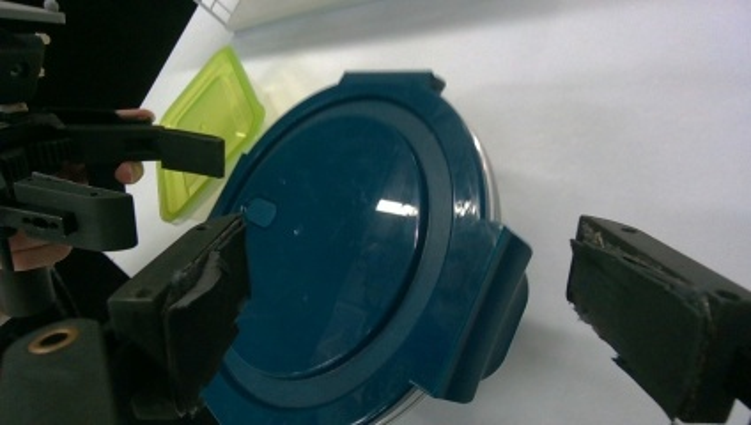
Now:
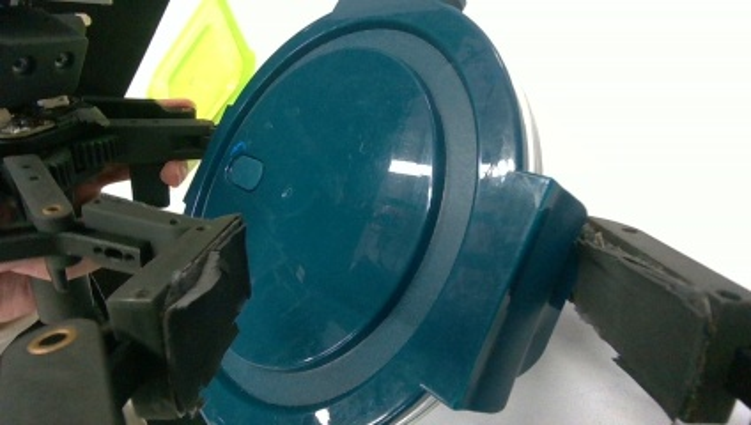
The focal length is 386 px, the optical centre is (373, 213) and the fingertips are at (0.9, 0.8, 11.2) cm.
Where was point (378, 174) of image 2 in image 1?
[375, 219]
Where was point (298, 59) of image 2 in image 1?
[306, 120]
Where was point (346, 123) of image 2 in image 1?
[349, 175]
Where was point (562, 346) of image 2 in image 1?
[520, 363]
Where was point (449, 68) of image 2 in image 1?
[431, 137]
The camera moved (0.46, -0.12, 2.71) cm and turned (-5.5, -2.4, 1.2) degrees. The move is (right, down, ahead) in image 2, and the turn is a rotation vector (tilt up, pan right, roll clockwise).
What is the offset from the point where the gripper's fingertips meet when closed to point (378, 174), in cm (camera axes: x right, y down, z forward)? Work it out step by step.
Match in image 1: (375, 219)
Lens distortion: small
Corrected for the turn = (375, 219) rotated by (5.5, 2.4, -1.2) degrees = (391, 182)
Disparity in x = 391 - 378 = 13 px
Pixels from centre = 391 - 373 = 18 px
Depth = (focal length * move right - pixels from centre * move ahead) / disparity = (386 * 0.46 - 18 * 2.71) / 13 = (177.56 - 48.78) / 13 = 128.78 / 13 = 9.9 cm
Right of the camera = (x - centre x) * depth / focal length = (378 - 373) * 9.9 / 386 = 0.1 cm
Down from the camera = (y - centre y) * depth / focal length = (174 - 213) * 9.9 / 386 = -1.0 cm
From the fingertips = (right, down, depth) - fingertips = (0.1, -1.0, 9.9) - (0.9, 0.8, 11.2) = (-0.8, -1.8, -1.3) cm
Would the fingertips close on that exact spot? no
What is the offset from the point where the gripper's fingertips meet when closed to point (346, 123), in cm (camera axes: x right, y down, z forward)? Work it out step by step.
Match in image 1: (349, 175)
Lens distortion: small
Corrected for the turn = (349, 175) rotated by (5.5, 2.4, -1.2) degrees = (364, 138)
Disparity in x = 364 - 346 = 18 px
Pixels from centre = 364 - 373 = -9 px
Depth = (focal length * move right - pixels from centre * move ahead) / disparity = (386 * 0.46 - (-9) * 2.71) / 18 = (177.56 - (-24.39)) / 18 = 201.95 / 18 = 11.2 cm
Right of the camera = (x - centre x) * depth / focal length = (346 - 373) * 11.2 / 386 = -0.8 cm
Down from the camera = (y - centre y) * depth / focal length = (123 - 213) * 11.2 / 386 = -2.6 cm
From the fingertips = (right, down, depth) - fingertips = (-0.8, -2.6, 11.2) - (0.9, 0.8, 11.2) = (-1.7, -3.4, 0.0) cm
Would the fingertips close on that exact spot? no
